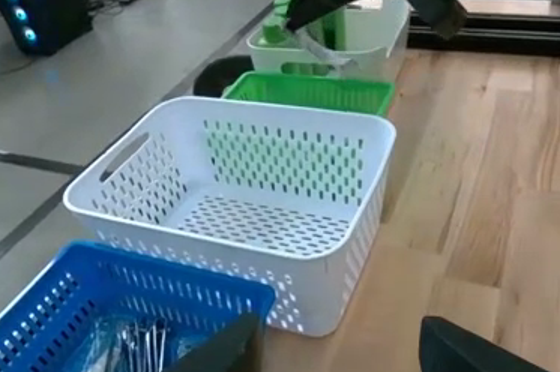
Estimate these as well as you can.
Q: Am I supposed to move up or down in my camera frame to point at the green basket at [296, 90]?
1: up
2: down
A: 1
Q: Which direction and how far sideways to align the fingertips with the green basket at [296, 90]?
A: left: 1.7 centimeters
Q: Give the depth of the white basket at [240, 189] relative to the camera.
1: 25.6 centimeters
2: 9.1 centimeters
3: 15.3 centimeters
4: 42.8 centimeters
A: 4
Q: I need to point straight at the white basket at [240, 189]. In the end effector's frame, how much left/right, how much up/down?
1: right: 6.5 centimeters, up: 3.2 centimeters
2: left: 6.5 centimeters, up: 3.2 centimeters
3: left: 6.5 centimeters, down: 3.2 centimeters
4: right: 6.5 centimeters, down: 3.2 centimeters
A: 3
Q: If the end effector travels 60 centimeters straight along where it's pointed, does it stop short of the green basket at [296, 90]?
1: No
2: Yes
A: 1
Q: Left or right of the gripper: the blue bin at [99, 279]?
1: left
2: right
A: 1
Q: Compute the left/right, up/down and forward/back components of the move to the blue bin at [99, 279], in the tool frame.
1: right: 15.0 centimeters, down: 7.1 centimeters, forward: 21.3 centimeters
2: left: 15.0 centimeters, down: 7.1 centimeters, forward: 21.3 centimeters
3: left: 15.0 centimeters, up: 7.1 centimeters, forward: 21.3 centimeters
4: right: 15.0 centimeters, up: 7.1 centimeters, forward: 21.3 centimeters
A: 2
